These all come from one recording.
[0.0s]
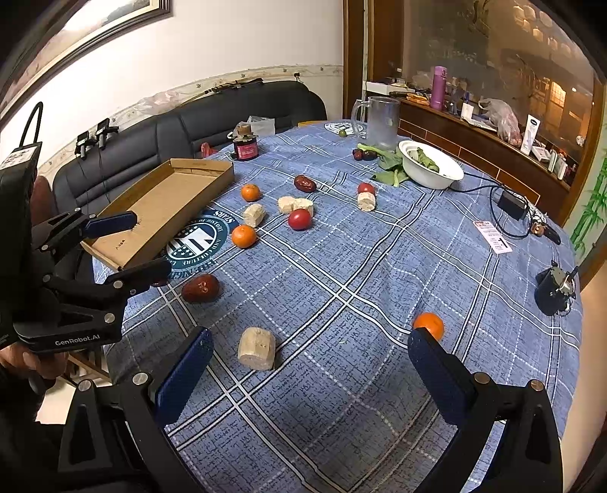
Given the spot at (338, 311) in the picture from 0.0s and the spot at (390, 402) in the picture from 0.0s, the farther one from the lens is the spot at (338, 311) in the picture from 0.0s.
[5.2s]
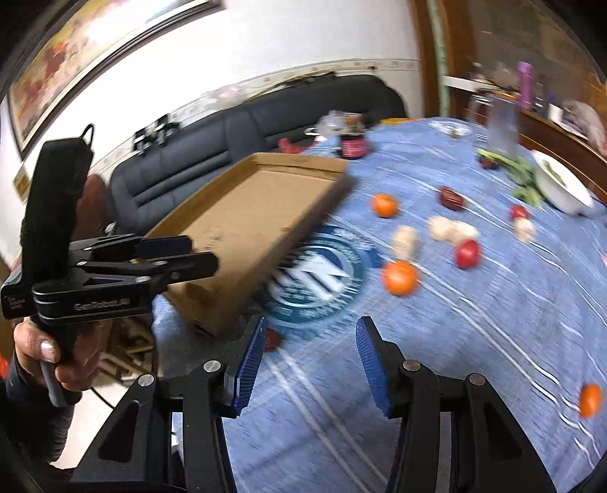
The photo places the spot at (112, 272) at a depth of 4 inches.
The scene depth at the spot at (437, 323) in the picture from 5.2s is 7 inches.
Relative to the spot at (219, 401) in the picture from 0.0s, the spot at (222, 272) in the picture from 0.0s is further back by 4 inches.
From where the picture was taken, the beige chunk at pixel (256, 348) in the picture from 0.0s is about 7 inches away.
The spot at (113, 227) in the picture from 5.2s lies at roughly 40 inches from the camera.
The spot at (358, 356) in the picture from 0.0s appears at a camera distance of 8 inches.
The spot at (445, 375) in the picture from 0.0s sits 3 inches from the camera.
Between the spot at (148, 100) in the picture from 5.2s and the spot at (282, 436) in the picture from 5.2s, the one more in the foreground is the spot at (282, 436) in the picture from 5.2s.
